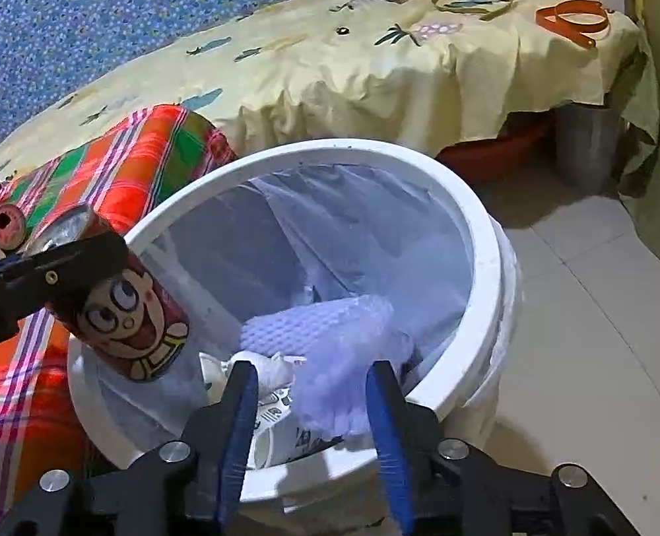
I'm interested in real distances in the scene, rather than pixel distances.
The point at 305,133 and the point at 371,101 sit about twelve centimetres from each other.
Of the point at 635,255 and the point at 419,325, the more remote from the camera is the point at 635,255.
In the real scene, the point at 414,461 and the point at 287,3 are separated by one hundred fifty-three centimetres, point to point.
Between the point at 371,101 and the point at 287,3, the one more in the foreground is the point at 371,101.
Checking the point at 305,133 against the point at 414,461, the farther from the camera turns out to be the point at 305,133.
